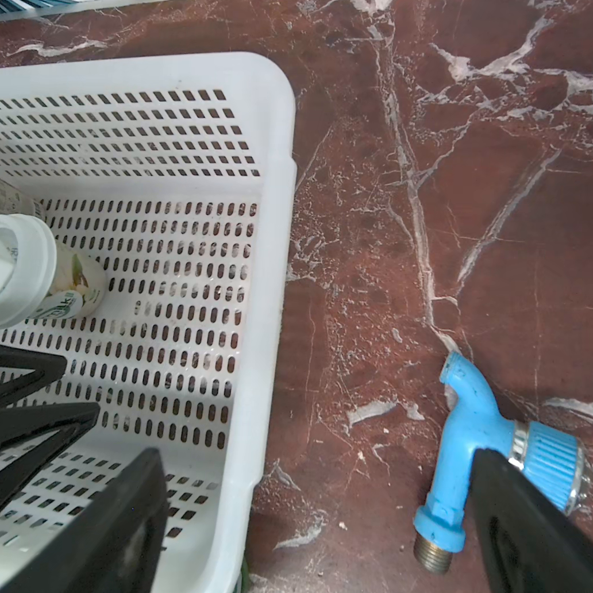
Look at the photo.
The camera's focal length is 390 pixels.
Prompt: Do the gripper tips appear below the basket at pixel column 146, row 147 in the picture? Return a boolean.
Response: True

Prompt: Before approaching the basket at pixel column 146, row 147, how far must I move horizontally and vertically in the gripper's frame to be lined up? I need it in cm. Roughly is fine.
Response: Left 13cm and up 2cm

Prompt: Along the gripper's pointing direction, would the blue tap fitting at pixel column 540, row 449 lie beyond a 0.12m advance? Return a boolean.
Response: False

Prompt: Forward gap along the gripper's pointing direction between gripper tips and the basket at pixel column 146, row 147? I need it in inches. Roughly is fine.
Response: 9in

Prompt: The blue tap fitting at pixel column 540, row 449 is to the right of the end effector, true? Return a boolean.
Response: True

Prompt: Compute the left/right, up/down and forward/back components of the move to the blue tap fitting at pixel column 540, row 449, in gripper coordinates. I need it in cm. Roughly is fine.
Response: Right 12cm, down 9cm and forward 8cm

